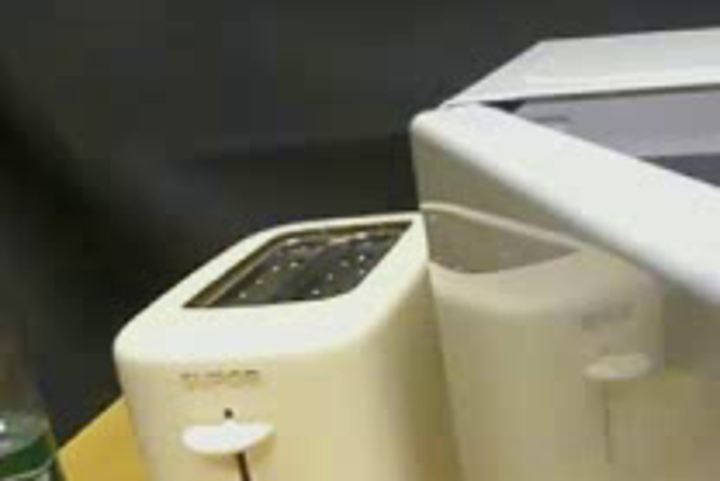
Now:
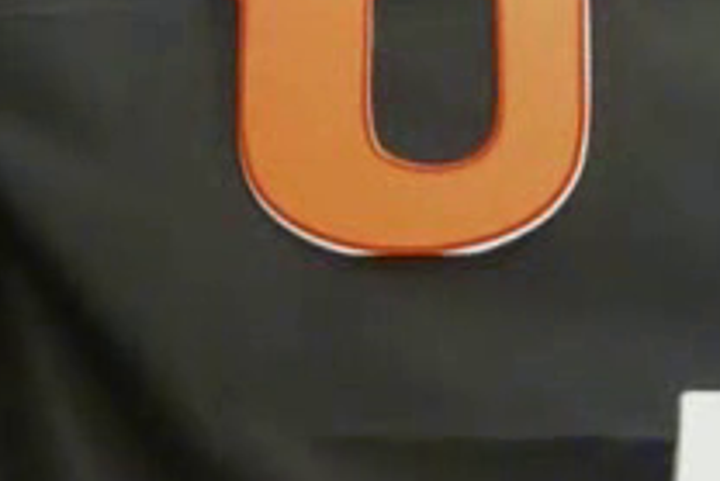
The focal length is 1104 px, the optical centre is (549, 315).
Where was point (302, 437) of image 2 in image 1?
[172, 159]
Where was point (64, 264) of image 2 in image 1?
out of view
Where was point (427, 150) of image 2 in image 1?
out of view
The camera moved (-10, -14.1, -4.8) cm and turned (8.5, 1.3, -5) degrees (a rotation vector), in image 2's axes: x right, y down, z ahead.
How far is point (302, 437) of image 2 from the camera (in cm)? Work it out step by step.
Match in image 1: (172, 159)
Lens distortion: too large to triangulate
Depth ≈ 86.6 cm
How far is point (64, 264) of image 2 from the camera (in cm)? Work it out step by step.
Match in image 1: out of view, so can't triangulate
Depth ≈ 83.0 cm
